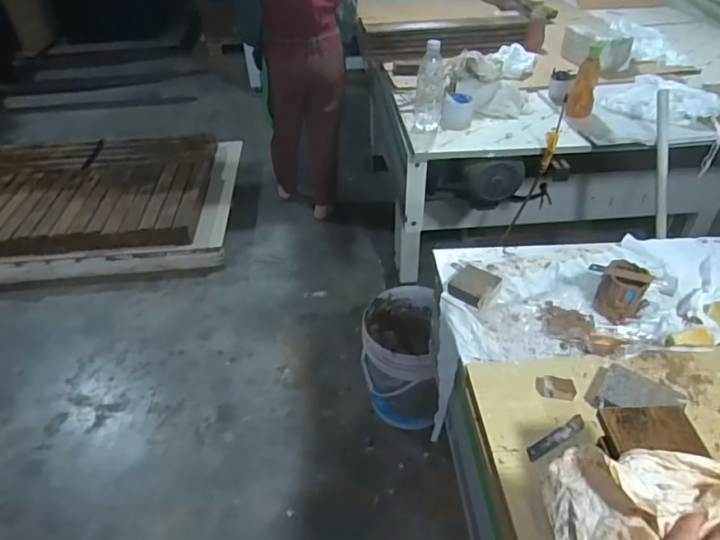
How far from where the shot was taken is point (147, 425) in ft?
5.423

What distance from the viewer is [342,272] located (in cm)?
218.5

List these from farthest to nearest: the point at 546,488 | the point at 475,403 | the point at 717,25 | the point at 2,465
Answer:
the point at 717,25 → the point at 2,465 → the point at 475,403 → the point at 546,488

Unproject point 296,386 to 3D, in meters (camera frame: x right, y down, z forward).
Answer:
(-0.216, 0.396, 1.746)

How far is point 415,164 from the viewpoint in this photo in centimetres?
127.8

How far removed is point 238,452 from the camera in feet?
5.141

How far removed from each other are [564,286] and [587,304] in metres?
0.050

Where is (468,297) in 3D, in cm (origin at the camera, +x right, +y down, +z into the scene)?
(17.9, 4.5, 84.2)

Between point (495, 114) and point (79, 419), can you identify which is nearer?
point (495, 114)

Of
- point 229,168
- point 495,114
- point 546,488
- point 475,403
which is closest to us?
point 546,488

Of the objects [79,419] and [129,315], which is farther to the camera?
[129,315]

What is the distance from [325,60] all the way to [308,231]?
0.783 metres

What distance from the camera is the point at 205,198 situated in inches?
92.32

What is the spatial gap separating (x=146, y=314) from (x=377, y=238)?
1.033 metres

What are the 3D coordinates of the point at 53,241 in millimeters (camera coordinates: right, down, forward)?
(-1227, -114, 2051)

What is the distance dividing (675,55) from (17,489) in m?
2.428

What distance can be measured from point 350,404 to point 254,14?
1501mm

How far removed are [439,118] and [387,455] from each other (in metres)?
0.983

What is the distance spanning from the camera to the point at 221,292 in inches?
83.69

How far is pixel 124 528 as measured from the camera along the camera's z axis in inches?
55.61

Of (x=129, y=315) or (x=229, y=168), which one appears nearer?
(x=129, y=315)

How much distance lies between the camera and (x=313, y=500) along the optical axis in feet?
4.642

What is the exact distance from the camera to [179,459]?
61.58 inches
